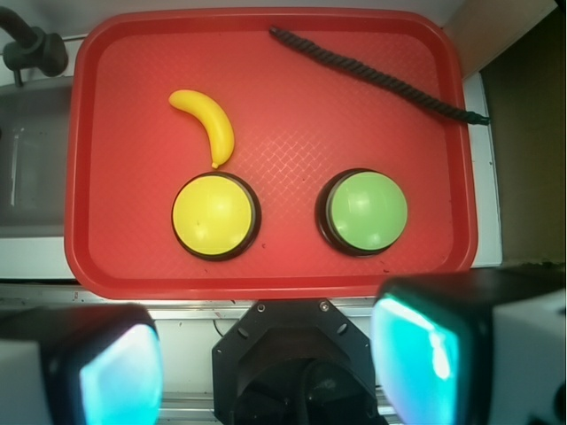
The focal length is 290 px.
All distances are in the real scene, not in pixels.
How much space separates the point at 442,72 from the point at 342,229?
8.80 inches

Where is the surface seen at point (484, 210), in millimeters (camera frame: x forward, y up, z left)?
(322, 7, -247)

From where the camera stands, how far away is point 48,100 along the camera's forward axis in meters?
0.331

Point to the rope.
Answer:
(372, 73)

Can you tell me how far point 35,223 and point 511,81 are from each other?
55.5cm

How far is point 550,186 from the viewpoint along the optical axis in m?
0.257

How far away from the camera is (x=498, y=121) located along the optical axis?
31.4cm

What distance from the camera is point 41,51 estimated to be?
29.9 cm

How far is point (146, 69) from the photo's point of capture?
324 mm

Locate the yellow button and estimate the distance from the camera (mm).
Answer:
(213,215), 279 mm

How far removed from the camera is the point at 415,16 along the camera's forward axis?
1.032ft

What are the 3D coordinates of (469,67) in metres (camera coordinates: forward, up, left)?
(0.306, 0.167, -0.224)

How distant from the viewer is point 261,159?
1.039 ft

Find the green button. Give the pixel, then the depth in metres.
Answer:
(365,212), 0.281 metres

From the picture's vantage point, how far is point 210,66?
1.063 ft

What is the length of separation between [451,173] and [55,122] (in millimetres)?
462

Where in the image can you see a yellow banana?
[208,124]

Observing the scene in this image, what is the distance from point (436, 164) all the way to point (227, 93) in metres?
0.246

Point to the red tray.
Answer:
(125, 230)

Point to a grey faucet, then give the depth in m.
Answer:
(31, 49), 0.290 m
